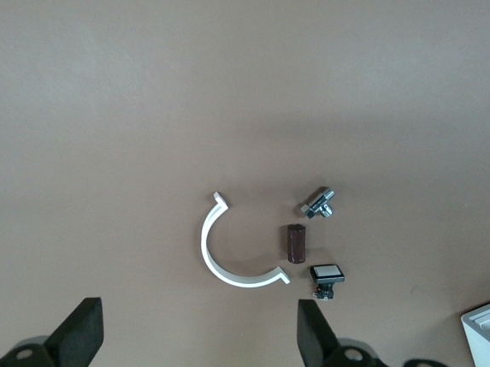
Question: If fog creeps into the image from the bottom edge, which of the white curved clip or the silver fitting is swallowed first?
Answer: the white curved clip

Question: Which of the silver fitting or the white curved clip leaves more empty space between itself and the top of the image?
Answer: the white curved clip

